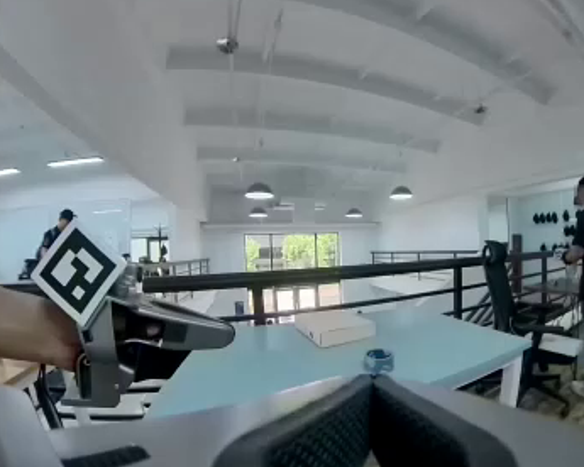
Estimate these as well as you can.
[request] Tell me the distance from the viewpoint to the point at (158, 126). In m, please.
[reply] 3.845 m
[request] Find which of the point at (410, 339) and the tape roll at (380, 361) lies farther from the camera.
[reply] the point at (410, 339)
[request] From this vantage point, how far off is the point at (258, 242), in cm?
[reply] 638.2 cm
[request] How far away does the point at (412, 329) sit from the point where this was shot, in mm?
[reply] 951 mm
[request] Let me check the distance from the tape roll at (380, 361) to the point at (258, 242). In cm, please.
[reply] 584.7 cm
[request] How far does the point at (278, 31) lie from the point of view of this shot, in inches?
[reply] 87.4 in
